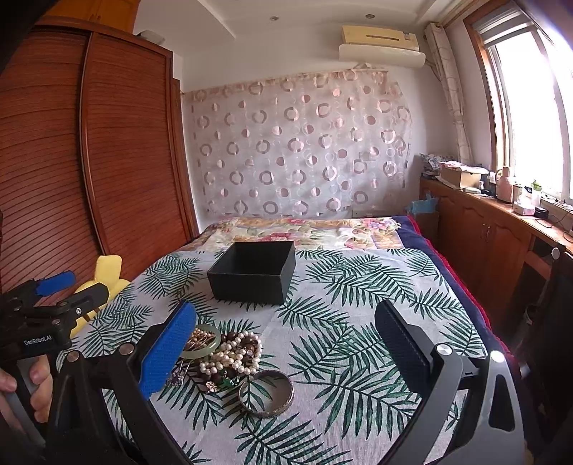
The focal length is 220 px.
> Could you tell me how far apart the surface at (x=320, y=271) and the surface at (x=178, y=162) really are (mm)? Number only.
1340
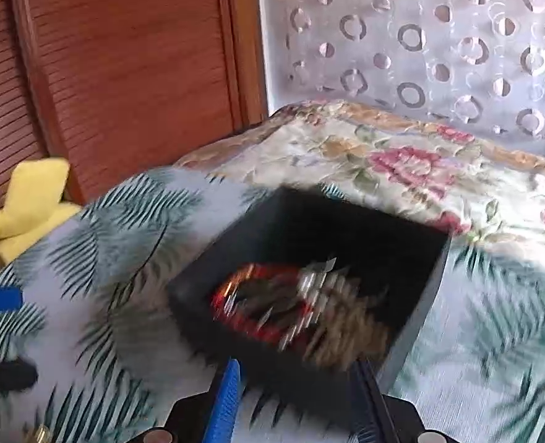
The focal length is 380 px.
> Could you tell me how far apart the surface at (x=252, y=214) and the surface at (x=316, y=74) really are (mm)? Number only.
2098
